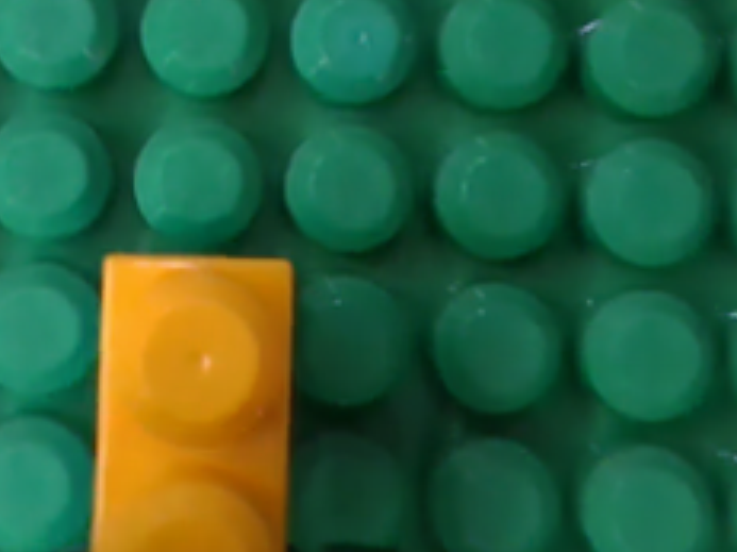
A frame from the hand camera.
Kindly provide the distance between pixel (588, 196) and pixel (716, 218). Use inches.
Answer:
Approx. 1.1 in
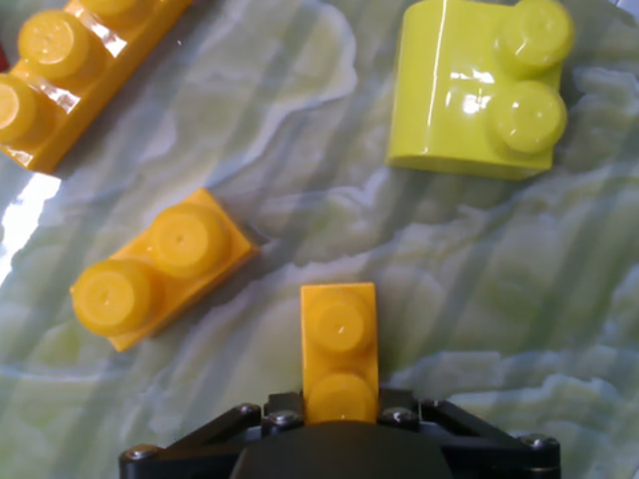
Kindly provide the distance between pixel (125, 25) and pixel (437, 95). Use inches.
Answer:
Approx. 5.1 in
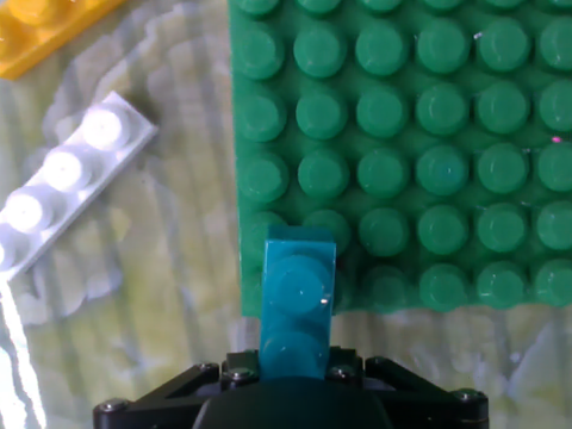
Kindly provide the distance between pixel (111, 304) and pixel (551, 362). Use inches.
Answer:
Approx. 11.7 in
